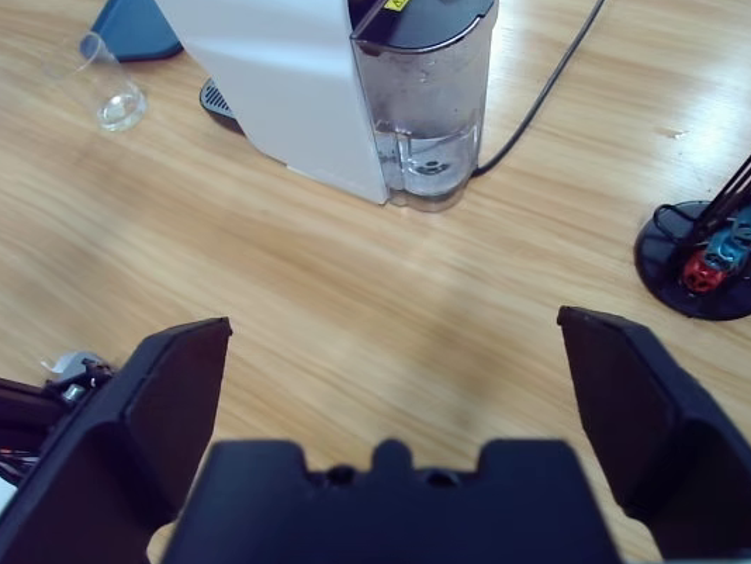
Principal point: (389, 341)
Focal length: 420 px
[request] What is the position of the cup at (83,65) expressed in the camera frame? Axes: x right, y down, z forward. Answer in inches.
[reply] (-13.3, -12.0, 17.6)
